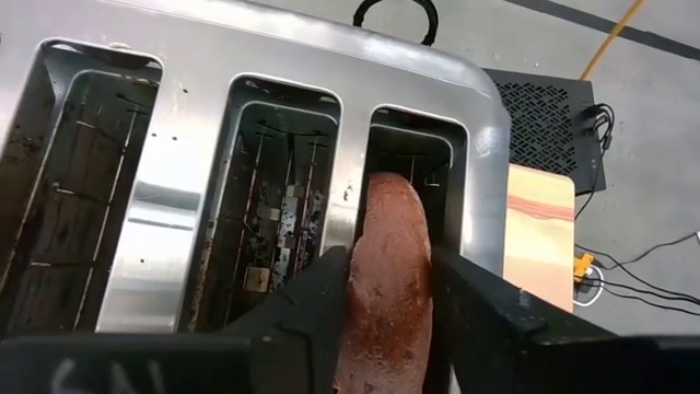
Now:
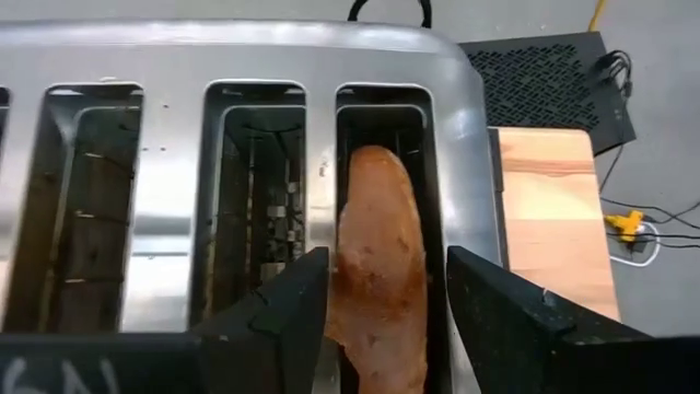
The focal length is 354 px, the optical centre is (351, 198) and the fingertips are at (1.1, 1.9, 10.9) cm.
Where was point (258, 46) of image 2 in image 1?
[297, 43]
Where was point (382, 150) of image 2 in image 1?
[403, 181]
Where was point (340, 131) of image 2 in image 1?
[367, 153]
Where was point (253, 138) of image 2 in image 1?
[262, 135]
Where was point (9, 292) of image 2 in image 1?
out of view
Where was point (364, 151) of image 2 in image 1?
[386, 178]
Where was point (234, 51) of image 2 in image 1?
[269, 43]
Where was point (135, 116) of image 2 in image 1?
[141, 90]
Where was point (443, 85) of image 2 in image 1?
[480, 126]
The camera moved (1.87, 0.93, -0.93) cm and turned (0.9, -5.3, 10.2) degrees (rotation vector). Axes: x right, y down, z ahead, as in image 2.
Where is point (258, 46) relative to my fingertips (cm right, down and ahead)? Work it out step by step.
Same point in image 1: (297, 43)
Lens distortion: small
Without the rotation = (297, 43) rotated by (-0.9, 5.3, -10.2) degrees = (305, 60)
Disparity in x = 305 - 258 = 47 px
Pixels from centre = 305 - 351 = -46 px
Depth = (focal length * move right - pixels from centre * move ahead) / disparity = (354 * 1.87 - (-46) * (-0.93)) / 47 = (661.98 - 42.78) / 47 = 619.2 / 47 = 13.2 cm
Right of the camera = (x - centre x) * depth / focal length = (258 - 351) * 13.2 / 354 = -3.5 cm
Down from the camera = (y - centre y) * depth / focal length = (46 - 198) * 13.2 / 354 = -5.7 cm
Offset = (right, down, depth) - fingertips = (-3.5, -5.7, 13.2) - (1.1, 1.9, 10.9) = (-4.6, -7.6, 2.3) cm
Would closing now pinch that exact spot? no
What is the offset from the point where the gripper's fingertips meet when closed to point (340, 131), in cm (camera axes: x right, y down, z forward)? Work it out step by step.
Same point in image 1: (367, 153)
Lens distortion: small
Without the rotation = (367, 153) rotated by (-0.9, 5.3, -10.2) degrees = (392, 153)
Disparity in x = 392 - 340 = 52 px
Pixels from centre = 392 - 351 = 41 px
Depth = (focal length * move right - pixels from centre * move ahead) / disparity = (354 * 1.87 - 41 * (-0.93)) / 52 = (661.98 - (-38.13)) / 52 = 700.11 / 52 = 13.5 cm
Right of the camera = (x - centre x) * depth / focal length = (340 - 351) * 13.5 / 354 = -0.4 cm
Down from the camera = (y - centre y) * depth / focal length = (131 - 198) * 13.5 / 354 = -2.6 cm
Offset = (right, down, depth) - fingertips = (-0.4, -2.6, 13.5) - (1.1, 1.9, 10.9) = (-1.5, -4.5, 2.6) cm
Would closing now pinch that exact spot? no
